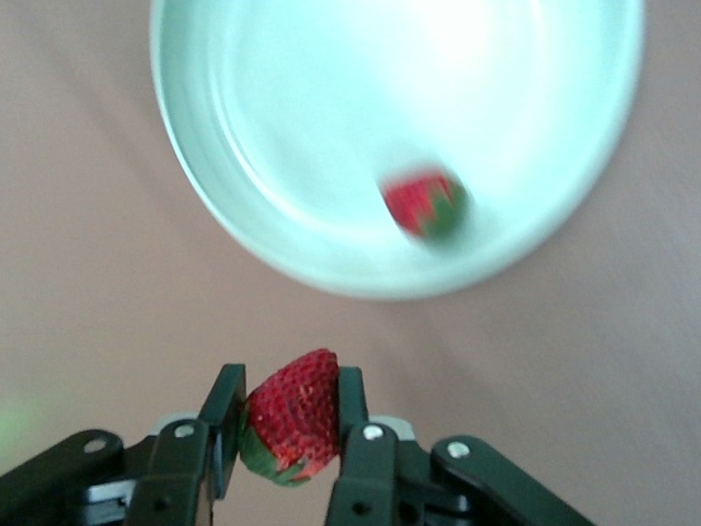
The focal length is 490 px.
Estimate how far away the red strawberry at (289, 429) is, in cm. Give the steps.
True span ≈ 3.4 cm
Opposite edges: (289, 364), (289, 485)
Span in the image = 485 - 364 = 121 px
Depth = focal length · true span / span in the image = 490 · 3.4 / 121 = 13.8 cm
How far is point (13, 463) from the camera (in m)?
0.41
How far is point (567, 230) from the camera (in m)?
0.21
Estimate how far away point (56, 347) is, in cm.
35.3
